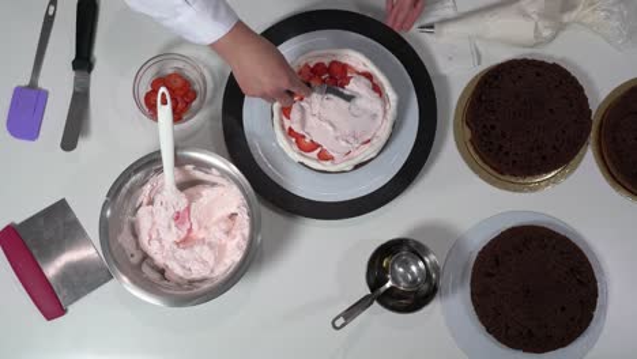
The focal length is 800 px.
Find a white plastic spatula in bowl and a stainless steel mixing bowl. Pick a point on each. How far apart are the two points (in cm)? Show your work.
White plastic spatula in bowl: at (168, 162), depth ≈ 108.1 cm
Stainless steel mixing bowl: at (139, 261), depth ≈ 112.5 cm
Offset across the image ≈ 14.7 cm
Depth offset = 112.5 - 108.1 = 4.4 cm
Total distance = sqrt(offset across the image^2 + depth offset^2) = sqrt(14.7^2 + 4.4^2) = 15.3 cm
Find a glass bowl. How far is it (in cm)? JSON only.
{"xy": [165, 70], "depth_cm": 121.9}
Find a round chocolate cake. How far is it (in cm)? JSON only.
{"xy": [528, 117], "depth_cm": 115.0}
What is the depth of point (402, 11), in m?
1.16
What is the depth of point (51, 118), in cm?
121.6
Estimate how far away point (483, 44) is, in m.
1.21
